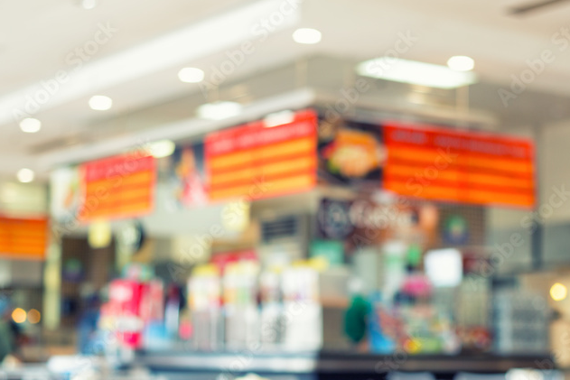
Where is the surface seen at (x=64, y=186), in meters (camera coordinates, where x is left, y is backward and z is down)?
(1.84, -8.80, -0.03)

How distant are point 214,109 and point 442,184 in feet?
5.58

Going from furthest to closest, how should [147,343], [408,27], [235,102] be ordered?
1. [147,343]
2. [235,102]
3. [408,27]

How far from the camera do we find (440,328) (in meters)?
7.76

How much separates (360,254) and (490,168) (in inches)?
91.4

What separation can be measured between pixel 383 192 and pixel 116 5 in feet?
6.87

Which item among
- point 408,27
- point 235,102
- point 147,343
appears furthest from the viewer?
point 147,343

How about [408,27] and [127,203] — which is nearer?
[408,27]

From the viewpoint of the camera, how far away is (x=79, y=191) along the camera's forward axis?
8.40 metres

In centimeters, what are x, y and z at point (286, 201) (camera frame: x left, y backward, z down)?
(-1, -748, 8)

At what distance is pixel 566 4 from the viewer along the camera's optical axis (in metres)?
5.79

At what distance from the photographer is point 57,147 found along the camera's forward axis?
10074 mm

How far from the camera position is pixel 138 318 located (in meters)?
8.62

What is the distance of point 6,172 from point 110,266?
2.74m

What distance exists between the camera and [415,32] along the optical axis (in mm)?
5921

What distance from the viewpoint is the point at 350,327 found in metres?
6.59

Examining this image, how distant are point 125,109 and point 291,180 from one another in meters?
2.20

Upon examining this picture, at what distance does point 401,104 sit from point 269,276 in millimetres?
1536

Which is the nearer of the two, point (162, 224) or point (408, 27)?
point (408, 27)

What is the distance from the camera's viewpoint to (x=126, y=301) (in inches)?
343

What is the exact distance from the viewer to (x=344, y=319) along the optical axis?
6.60 meters

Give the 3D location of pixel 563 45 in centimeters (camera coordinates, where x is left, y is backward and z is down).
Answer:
(-169, -637, -88)

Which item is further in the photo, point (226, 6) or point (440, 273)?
point (440, 273)
